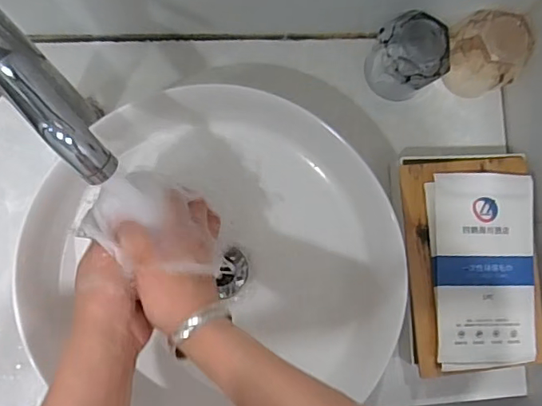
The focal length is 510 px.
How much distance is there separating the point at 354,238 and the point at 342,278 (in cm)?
4.6

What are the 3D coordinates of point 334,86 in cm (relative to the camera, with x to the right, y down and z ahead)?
(7.6, -14.0, 61.1)

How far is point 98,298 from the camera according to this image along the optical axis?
38.0 cm

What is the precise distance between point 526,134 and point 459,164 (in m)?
0.097

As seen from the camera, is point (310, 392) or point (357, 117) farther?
point (357, 117)

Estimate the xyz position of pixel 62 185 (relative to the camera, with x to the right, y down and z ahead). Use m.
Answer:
(-0.201, -0.017, 0.495)

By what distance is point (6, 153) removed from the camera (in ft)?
1.857

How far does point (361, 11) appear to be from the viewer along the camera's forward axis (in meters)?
0.605

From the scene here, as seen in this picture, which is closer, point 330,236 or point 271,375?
point 271,375

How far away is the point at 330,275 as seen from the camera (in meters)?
0.561

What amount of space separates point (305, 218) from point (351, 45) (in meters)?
0.221

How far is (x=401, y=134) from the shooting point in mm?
607

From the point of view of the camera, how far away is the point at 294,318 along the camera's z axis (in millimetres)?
561

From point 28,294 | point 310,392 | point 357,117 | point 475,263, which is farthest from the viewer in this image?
point 357,117

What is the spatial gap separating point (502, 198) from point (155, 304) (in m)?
0.394

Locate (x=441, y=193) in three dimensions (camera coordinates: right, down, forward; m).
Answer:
(0.185, -0.010, 0.545)

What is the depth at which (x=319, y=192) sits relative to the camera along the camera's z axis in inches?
22.16

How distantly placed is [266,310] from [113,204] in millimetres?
232

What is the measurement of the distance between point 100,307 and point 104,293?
0.037 feet

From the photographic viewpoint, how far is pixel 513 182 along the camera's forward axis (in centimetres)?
55.8

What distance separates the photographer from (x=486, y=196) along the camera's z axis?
1.813ft

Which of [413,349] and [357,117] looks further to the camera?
[357,117]

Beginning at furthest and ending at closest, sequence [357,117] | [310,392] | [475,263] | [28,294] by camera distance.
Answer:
1. [357,117]
2. [475,263]
3. [28,294]
4. [310,392]
